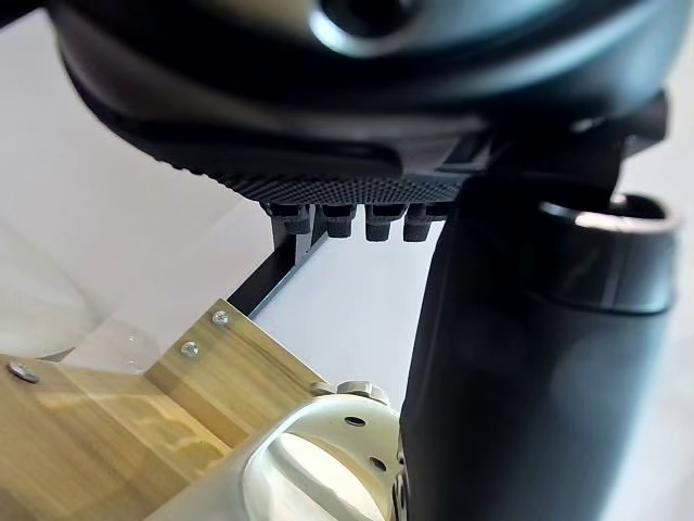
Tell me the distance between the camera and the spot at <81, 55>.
48 mm.
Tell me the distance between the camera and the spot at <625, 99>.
42 mm.
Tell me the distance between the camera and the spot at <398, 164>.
61 mm.
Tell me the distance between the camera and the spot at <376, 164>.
62 mm.
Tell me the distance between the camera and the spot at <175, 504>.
122 mm.
